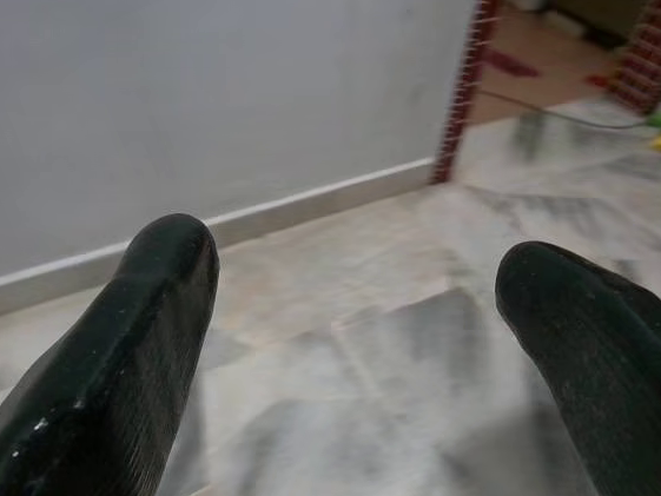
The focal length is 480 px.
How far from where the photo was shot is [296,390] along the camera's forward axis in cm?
87.9

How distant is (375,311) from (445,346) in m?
0.157

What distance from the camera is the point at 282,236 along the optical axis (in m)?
1.127

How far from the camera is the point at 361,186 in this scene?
117.0 cm

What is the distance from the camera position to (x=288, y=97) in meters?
0.920

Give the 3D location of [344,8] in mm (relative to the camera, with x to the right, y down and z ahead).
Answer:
(25, -436, 859)

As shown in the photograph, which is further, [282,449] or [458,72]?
[458,72]

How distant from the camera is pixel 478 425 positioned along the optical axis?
86.4 centimetres

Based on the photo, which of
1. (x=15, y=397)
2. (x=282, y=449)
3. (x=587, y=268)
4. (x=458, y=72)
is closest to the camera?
(x=15, y=397)

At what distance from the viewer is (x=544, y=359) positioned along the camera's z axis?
8.9cm

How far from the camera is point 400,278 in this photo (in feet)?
3.476

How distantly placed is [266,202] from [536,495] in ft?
2.500

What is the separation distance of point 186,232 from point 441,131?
1173 mm

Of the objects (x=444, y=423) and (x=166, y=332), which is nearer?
(x=166, y=332)

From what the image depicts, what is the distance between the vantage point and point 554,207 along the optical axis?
1259 millimetres

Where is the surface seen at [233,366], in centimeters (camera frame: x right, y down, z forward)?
(-18.0, 22.2, 90.0)

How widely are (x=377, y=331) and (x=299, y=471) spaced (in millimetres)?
299

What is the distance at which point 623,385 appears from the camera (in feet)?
0.219

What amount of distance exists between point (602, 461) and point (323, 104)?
3.135 ft

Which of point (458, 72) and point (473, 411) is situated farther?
point (458, 72)

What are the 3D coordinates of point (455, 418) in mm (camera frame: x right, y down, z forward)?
(225, 308, 868)

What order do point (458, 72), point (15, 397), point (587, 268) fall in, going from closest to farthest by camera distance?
point (15, 397), point (587, 268), point (458, 72)

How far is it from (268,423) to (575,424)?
823mm
